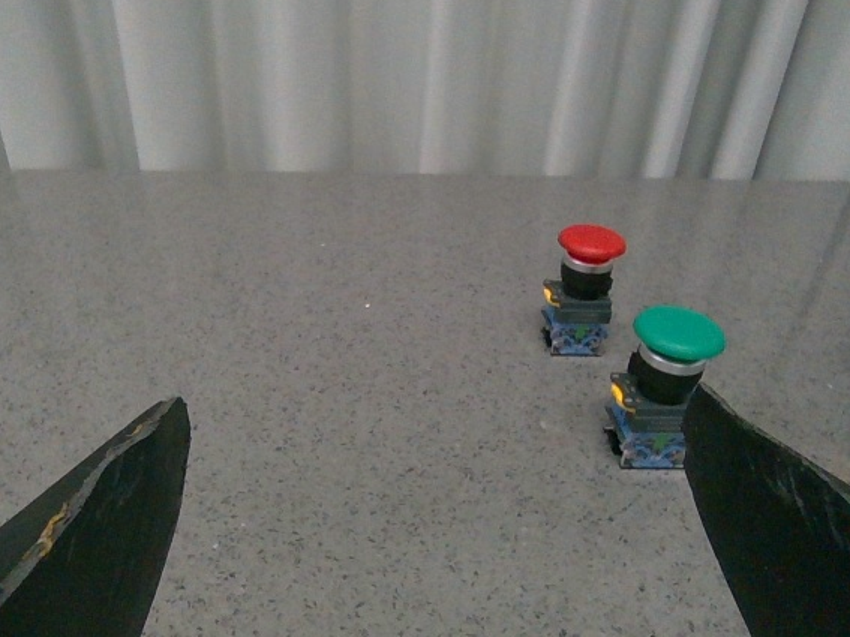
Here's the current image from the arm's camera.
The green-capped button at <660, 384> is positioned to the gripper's right.
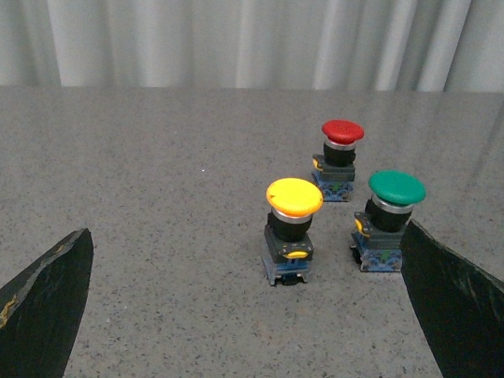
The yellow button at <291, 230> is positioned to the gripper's right.
